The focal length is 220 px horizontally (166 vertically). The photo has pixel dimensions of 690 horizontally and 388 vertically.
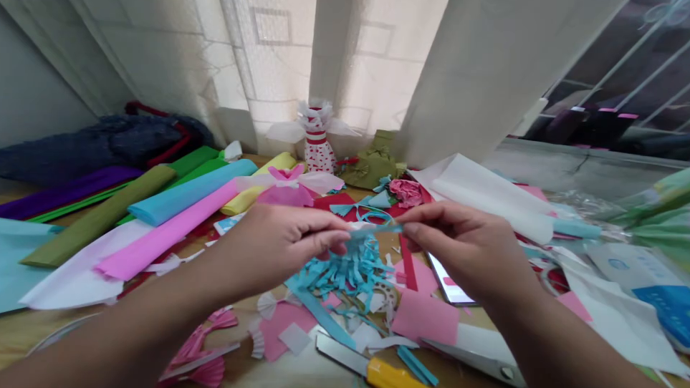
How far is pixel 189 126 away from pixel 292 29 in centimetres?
35.6

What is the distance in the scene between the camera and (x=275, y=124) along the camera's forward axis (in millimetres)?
493

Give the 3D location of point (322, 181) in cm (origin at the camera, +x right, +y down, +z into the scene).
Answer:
(-4.2, -3.3, 41.4)

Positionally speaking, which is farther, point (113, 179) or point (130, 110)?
point (130, 110)

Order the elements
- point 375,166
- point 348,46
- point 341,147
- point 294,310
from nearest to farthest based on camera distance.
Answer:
point 294,310
point 348,46
point 375,166
point 341,147

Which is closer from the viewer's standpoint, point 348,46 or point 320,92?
point 348,46

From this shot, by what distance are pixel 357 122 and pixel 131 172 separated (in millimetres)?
496

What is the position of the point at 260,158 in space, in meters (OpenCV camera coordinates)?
(-0.237, -0.136, 0.627)

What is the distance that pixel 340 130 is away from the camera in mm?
483

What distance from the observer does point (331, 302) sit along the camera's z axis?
312mm

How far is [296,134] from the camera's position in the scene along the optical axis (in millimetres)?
519

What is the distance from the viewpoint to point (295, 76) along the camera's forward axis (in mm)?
456

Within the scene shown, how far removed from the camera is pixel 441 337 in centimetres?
29.1

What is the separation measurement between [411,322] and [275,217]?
279 millimetres

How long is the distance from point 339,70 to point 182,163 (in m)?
0.434

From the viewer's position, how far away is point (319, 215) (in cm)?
17.0

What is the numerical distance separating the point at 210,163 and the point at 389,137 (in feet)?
1.399

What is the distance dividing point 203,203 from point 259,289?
1.040 feet

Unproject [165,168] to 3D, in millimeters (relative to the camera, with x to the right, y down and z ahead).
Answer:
(-368, -70, 462)

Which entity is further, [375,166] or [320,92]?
[375,166]

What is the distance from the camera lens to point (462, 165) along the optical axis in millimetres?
533

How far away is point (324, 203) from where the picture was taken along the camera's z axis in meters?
0.490

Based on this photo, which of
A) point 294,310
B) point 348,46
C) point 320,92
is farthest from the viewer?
point 320,92
